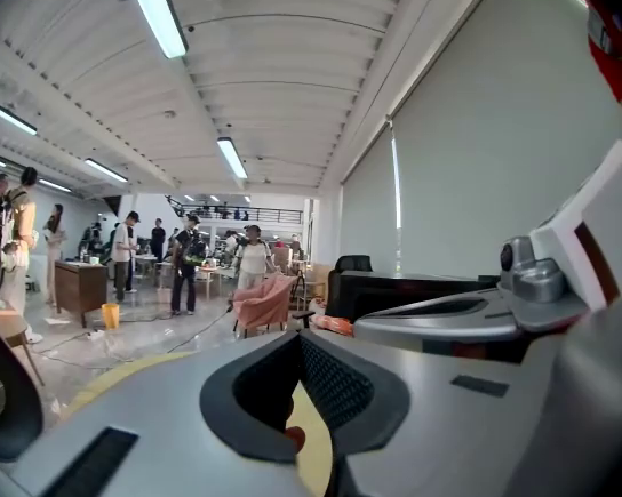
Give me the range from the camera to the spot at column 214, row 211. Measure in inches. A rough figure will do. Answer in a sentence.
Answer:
The camera sees the spot at column 214, row 211 at a depth of 165 in.
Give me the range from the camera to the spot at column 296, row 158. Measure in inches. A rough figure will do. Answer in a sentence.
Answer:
The camera sees the spot at column 296, row 158 at a depth of 114 in.
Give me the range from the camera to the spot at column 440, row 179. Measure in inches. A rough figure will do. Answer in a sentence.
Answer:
The camera sees the spot at column 440, row 179 at a depth of 38 in.
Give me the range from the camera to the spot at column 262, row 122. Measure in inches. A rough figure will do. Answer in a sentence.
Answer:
The camera sees the spot at column 262, row 122 at a depth of 78 in.
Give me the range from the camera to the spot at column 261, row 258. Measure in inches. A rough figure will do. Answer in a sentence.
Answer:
The camera sees the spot at column 261, row 258 at a depth of 93 in.
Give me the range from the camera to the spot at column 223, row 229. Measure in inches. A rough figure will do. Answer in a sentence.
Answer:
The camera sees the spot at column 223, row 229 at a depth of 169 in.
